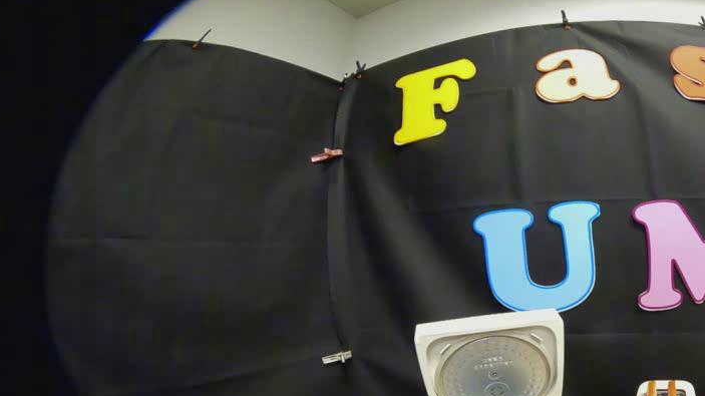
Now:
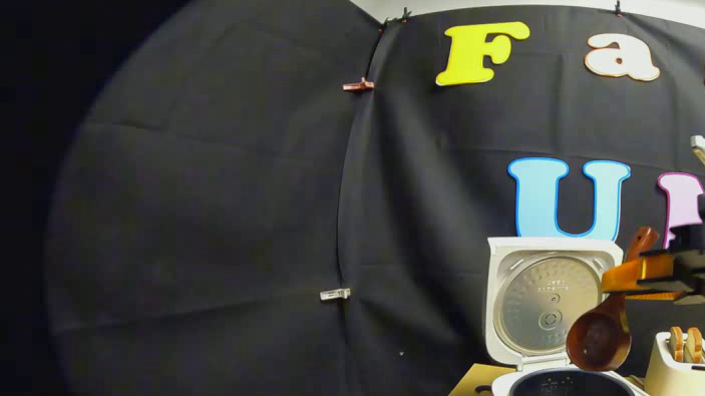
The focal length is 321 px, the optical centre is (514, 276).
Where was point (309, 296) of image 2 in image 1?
[314, 360]
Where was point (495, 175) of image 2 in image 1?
[463, 235]
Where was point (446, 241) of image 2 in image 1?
[427, 305]
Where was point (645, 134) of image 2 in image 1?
[612, 162]
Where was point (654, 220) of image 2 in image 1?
[634, 258]
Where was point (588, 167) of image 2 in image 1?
[553, 212]
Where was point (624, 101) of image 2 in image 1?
[584, 128]
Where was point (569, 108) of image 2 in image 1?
[526, 148]
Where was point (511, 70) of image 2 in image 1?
[465, 115]
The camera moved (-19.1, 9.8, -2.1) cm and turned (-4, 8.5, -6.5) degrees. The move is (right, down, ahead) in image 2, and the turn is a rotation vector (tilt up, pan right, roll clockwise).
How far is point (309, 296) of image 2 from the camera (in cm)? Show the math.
In image 1: (314, 360)
Lens distortion: too large to triangulate
Depth ~ 73.5 cm
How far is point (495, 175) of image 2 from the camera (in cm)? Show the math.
In image 1: (463, 235)
Lens distortion: too large to triangulate
Depth ~ 83.5 cm
